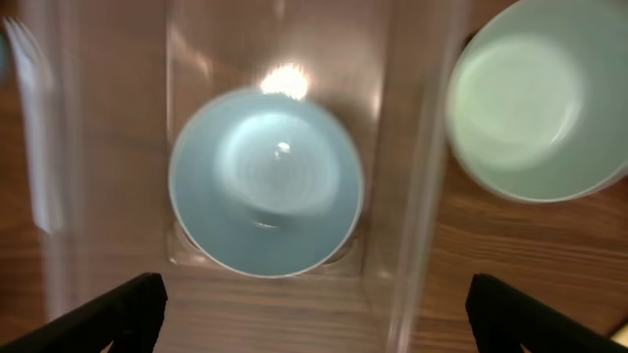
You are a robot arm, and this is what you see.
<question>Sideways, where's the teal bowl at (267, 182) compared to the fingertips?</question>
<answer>left by 3.3 centimeters</answer>
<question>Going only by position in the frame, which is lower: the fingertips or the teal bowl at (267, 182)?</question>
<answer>the fingertips</answer>
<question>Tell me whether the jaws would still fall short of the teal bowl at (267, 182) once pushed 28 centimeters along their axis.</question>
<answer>no</answer>
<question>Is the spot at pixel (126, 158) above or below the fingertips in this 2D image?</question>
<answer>above</answer>
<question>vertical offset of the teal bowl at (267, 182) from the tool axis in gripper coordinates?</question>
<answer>down by 3.3 centimeters</answer>
